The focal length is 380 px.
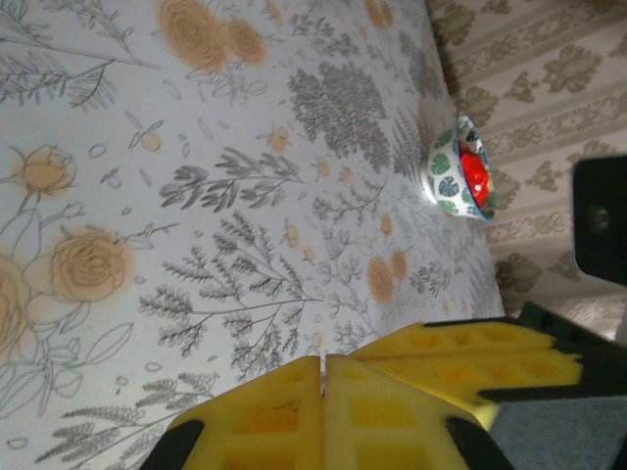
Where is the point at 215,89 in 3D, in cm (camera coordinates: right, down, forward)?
(-5.8, -8.3, 21.7)

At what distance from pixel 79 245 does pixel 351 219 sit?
195 mm

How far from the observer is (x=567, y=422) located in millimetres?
87

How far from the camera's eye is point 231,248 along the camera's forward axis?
0.668ft

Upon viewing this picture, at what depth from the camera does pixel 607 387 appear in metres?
0.092

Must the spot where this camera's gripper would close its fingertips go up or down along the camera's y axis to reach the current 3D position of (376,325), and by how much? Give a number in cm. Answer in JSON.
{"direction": "down", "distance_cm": 3.6}

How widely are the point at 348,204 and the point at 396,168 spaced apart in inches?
4.29

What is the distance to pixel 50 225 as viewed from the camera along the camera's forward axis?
0.140 metres

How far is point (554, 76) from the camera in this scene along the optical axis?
555 millimetres

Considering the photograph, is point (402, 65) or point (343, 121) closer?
point (343, 121)

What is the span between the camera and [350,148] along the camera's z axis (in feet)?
1.059

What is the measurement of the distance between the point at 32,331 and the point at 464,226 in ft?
1.622

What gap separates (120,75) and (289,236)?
0.407ft

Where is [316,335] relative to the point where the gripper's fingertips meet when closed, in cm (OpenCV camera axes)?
(-0.2, 2.9, 14.9)

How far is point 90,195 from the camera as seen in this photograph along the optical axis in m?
0.153

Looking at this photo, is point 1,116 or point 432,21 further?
point 432,21

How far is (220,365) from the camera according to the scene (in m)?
0.184

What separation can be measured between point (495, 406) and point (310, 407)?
4.6 cm

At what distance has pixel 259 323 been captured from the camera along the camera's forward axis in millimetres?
208

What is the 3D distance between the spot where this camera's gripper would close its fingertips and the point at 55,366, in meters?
0.102

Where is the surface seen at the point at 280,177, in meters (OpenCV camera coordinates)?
(-0.023, -0.037, 0.246)

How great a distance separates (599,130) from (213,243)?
58.3cm

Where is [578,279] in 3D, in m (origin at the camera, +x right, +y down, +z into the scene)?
(0.395, 0.066, 0.571)

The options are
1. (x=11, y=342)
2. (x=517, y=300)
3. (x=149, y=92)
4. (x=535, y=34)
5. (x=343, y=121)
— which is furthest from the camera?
(x=517, y=300)

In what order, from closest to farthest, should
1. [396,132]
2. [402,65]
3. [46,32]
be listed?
[46,32] → [396,132] → [402,65]

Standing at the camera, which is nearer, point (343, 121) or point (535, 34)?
point (343, 121)

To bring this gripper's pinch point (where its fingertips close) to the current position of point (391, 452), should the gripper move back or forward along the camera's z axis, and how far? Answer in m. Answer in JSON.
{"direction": "back", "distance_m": 0.035}
